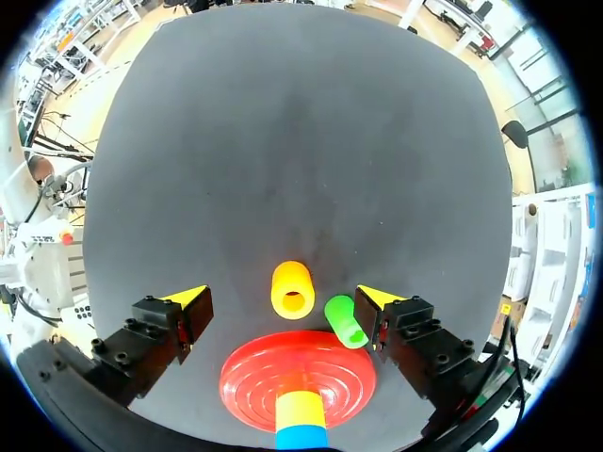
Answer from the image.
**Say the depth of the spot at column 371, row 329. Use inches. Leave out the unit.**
2.9

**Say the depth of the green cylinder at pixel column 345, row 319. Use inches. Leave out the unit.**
4.9

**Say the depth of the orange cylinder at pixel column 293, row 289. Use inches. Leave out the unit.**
4.5

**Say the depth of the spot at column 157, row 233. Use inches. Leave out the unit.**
6.5

